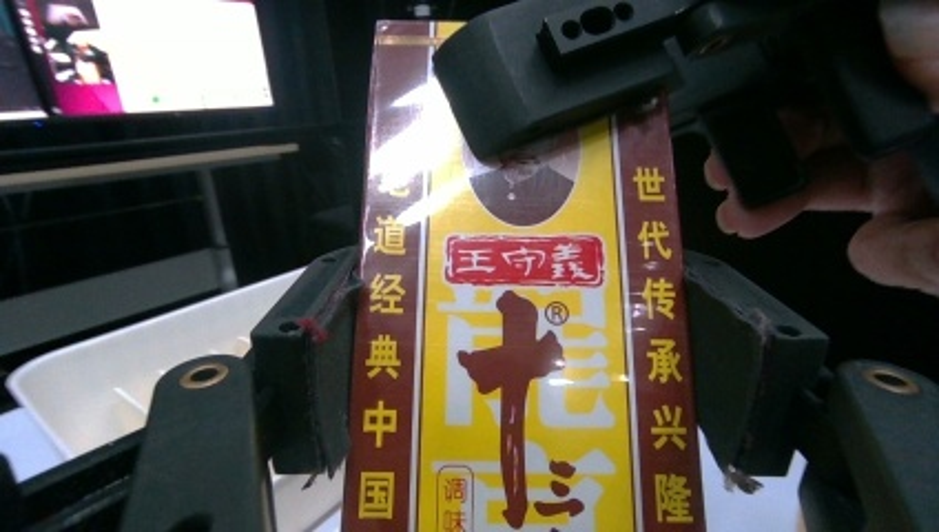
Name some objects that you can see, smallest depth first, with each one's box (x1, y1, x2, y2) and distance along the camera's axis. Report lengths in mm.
1. white plastic tray: [7, 270, 343, 530]; 270 mm
2. monitor screen: [13, 0, 272, 117]; 1297 mm

